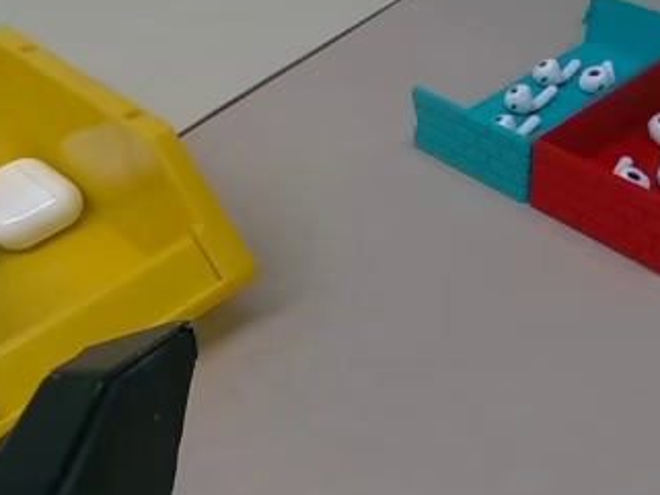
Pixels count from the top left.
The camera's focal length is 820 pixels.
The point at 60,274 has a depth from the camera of 33.9 cm.
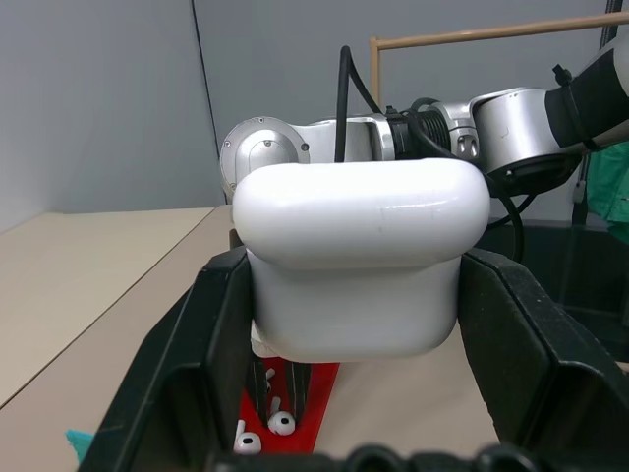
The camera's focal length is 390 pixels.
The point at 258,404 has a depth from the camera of 25.8 cm.
